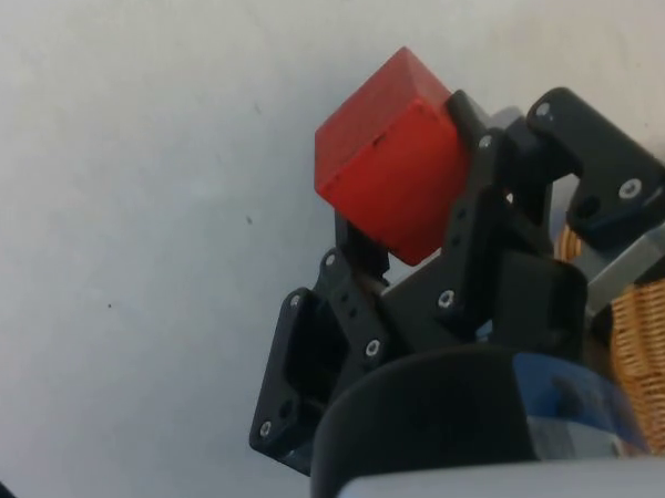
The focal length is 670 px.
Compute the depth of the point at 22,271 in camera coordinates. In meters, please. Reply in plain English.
It's roughly 0.425 meters from the lens.
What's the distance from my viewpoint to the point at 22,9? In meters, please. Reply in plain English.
Its depth is about 0.342 meters.
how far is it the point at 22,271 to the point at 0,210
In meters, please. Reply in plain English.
Approximately 0.043 meters.
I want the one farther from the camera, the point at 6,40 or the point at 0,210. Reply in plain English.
Looks like the point at 0,210.
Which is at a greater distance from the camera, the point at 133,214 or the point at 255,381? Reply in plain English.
The point at 255,381, I'd say.
